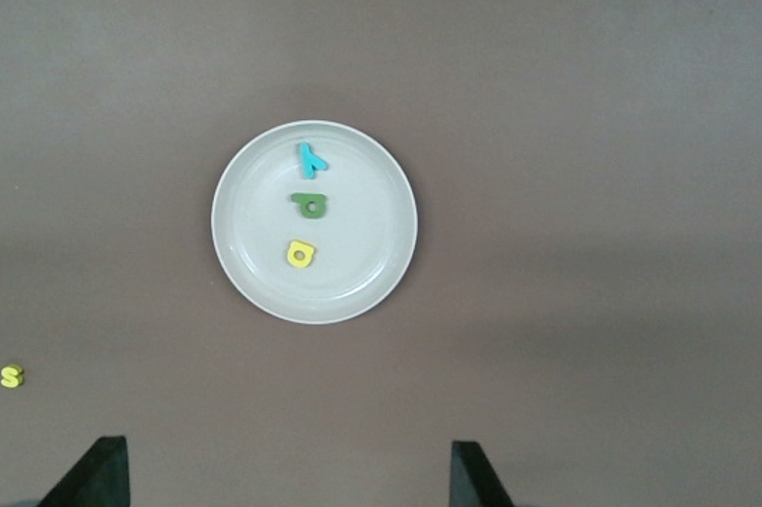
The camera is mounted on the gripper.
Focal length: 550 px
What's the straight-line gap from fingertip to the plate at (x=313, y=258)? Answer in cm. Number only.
39.5
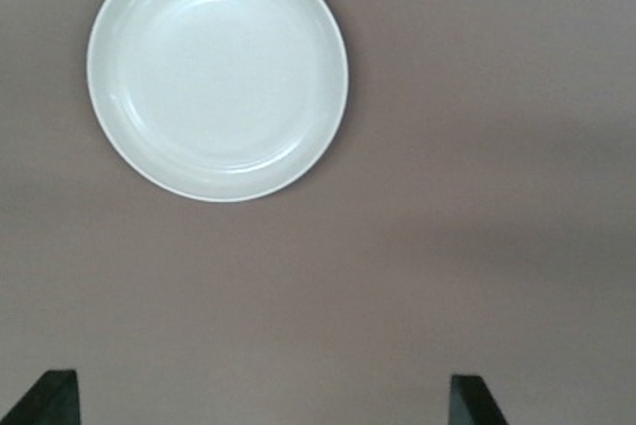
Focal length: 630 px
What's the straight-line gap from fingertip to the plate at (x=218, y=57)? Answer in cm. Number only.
36.4
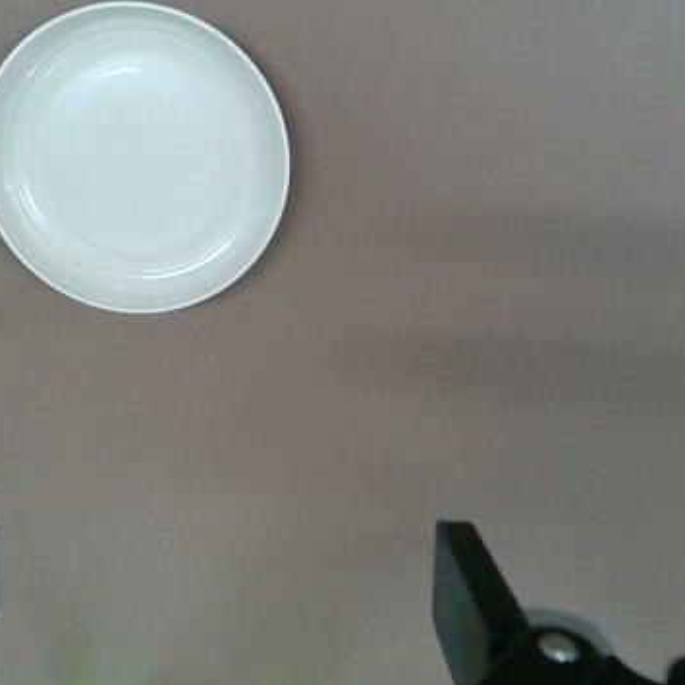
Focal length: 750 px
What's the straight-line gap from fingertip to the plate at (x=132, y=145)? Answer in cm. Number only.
36.1
